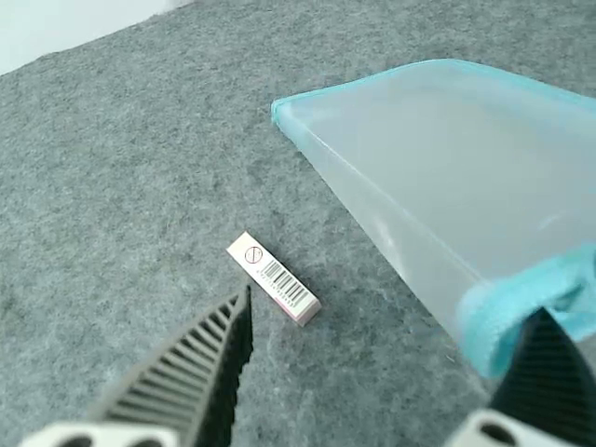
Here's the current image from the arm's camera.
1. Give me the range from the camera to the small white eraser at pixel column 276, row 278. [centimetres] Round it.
23
